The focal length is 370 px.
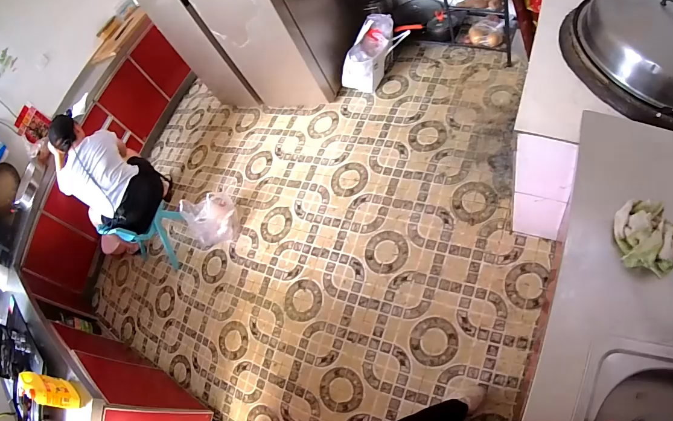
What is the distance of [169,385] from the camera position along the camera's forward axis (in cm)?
172.1

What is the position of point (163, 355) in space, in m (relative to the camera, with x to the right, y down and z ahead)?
(-1.024, 0.763, 1.830)

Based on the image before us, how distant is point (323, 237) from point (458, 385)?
89.0cm

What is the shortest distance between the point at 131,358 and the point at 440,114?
7.714ft

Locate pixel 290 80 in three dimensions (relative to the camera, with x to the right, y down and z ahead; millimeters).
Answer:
(-290, -731, 2035)

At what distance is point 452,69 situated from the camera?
6.291 ft

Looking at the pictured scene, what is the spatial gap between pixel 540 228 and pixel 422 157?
0.687 metres

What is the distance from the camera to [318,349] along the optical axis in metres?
1.504

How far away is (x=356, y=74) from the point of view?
1926 millimetres

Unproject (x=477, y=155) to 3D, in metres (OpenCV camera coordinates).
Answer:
(0.642, -0.262, 1.627)

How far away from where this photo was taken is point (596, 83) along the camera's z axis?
794mm

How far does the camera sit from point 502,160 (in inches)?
60.76

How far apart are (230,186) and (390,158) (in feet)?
3.185

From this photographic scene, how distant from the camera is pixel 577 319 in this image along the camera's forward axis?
0.503 m

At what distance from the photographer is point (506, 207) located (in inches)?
56.60

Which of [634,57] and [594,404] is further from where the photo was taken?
[634,57]

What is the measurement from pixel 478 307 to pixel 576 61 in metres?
0.955

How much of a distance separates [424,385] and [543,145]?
962mm

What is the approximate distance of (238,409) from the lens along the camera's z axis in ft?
4.996
